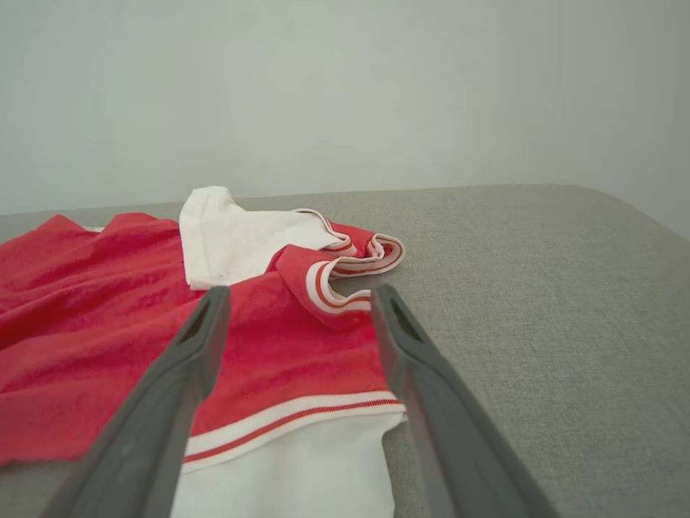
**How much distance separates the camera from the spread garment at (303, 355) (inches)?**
8.3

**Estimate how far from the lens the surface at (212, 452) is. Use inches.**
6.5

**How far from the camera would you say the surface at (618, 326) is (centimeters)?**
23.5

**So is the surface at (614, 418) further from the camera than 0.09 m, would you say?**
yes

